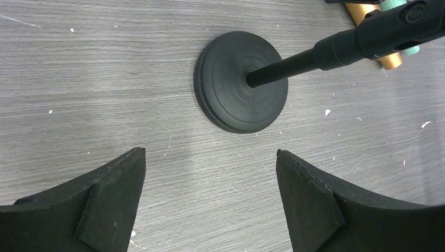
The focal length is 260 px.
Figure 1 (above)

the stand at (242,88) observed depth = 10.4 inches
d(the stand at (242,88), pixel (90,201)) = 8.0 inches
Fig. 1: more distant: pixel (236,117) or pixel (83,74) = pixel (236,117)
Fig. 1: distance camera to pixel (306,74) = 13.0 inches
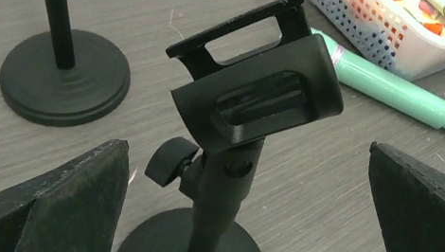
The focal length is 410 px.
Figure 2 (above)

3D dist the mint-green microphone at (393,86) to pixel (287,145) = 5.4 inches
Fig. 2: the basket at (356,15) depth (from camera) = 17.8 inches
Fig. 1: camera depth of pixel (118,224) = 4.2 inches
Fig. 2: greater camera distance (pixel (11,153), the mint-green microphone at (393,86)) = the mint-green microphone at (393,86)
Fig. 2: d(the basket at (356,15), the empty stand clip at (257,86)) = 15.1 inches
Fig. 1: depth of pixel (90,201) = 3.2 inches
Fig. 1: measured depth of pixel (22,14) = 7.8 inches
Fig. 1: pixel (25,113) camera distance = 7.8 inches
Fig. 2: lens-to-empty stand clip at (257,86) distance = 4.5 inches
